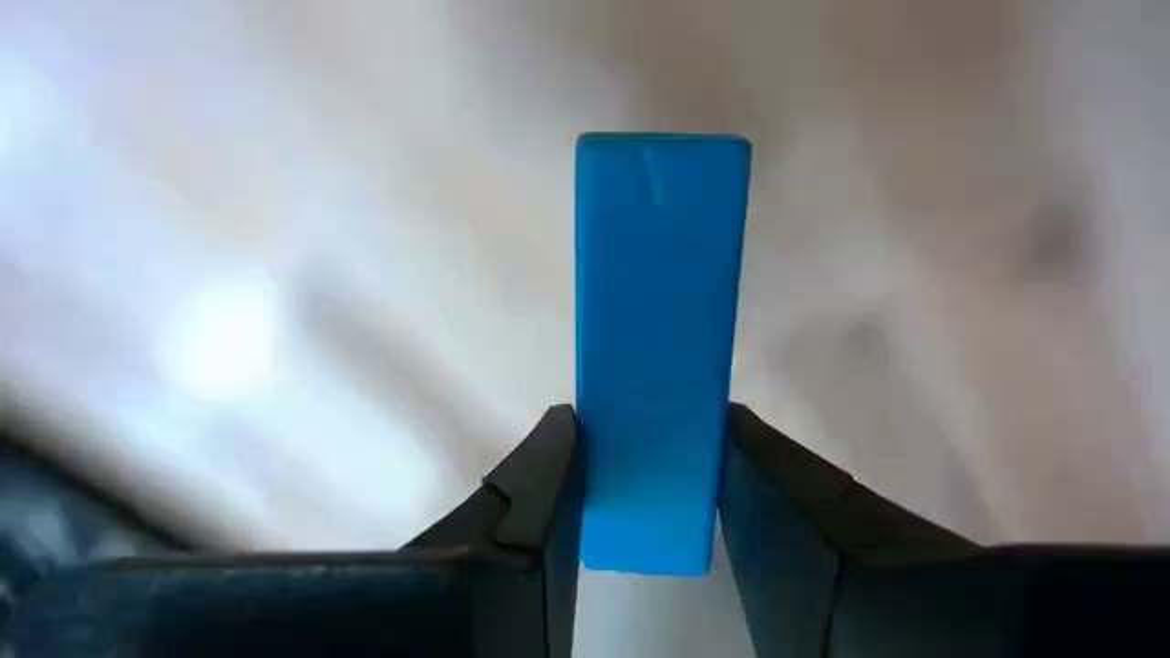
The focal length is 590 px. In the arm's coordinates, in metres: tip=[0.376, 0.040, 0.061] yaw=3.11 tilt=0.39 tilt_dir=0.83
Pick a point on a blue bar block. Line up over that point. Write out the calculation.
Blue bar block: pixel (660, 181)
Going straight down, the gripper lands at: (645, 437)
Offset right in the picture ≈ 0.000 m
Offset up in the picture ≈ 0.050 m
Picture right, in the arm's axes = (cos(yaw), sin(yaw)) = (cos(3.11), sin(3.11)) = (-1.000, 0.032)
Picture up, in the arm's axes = (-sin(yaw), cos(yaw)) = (-0.032, -1.000)
Move = offset right × picture right + offset up × picture up = 0.000 × (-1.000, 0.032) + 0.050 × (-0.032, -1.000) = (-0.002, -0.050) m
Target = tip + move = (0.376, 0.040) + (-0.002, -0.050) = (0.374, -0.010) m
Distance to move = √((-0.002)² + (-0.050)²) = 0.050 m
Lined up to begin with (within 0.02 m)? 0.050 ≥ 0.02, so no
